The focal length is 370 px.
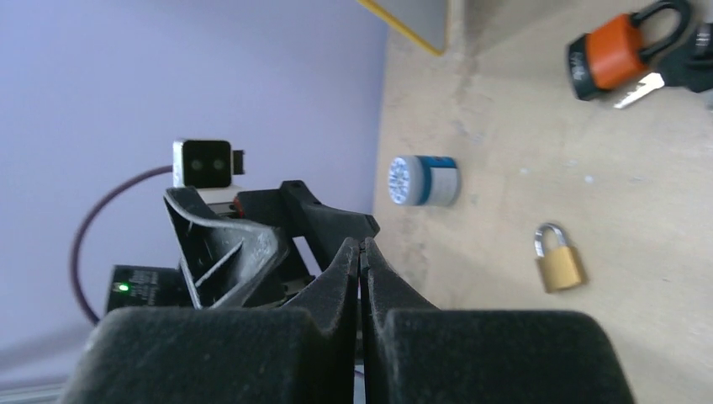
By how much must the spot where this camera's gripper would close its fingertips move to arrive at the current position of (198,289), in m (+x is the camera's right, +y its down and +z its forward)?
(-0.102, 0.036, 0.079)

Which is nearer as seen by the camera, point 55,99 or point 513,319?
point 513,319

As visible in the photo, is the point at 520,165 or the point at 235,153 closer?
the point at 235,153

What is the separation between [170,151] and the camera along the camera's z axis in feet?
2.151

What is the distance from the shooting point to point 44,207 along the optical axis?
621 millimetres

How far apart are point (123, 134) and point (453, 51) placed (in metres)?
0.561

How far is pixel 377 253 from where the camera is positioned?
124 mm

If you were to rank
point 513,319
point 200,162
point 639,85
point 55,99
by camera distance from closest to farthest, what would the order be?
point 513,319 < point 639,85 < point 200,162 < point 55,99

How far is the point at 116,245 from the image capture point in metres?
0.671

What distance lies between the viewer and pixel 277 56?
0.667 meters

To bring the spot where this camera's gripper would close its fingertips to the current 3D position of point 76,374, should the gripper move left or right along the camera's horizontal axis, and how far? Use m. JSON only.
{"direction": "left", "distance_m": 0.024}

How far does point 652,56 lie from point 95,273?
33.29 inches

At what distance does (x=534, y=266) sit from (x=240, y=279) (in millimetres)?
263

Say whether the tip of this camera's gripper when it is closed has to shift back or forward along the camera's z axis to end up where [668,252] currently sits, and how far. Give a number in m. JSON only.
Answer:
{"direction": "forward", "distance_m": 0.080}

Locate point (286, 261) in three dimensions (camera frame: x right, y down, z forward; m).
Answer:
(-0.063, 0.043, 0.298)

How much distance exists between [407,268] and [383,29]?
1.503 feet

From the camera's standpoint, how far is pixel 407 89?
59.7 cm

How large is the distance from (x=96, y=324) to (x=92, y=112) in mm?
402

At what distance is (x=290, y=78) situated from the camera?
0.684m

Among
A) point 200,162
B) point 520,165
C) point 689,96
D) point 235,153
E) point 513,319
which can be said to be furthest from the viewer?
point 520,165

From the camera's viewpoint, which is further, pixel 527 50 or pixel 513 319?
pixel 527 50

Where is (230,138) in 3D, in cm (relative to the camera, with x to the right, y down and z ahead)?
(-24.8, -13.0, 68.0)

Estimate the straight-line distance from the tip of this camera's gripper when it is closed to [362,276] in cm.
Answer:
4.6

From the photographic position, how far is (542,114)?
0.327m

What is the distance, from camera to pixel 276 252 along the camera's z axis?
196mm

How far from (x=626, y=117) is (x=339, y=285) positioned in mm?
263

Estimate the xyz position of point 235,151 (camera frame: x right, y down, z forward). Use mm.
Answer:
(-115, -50, 327)
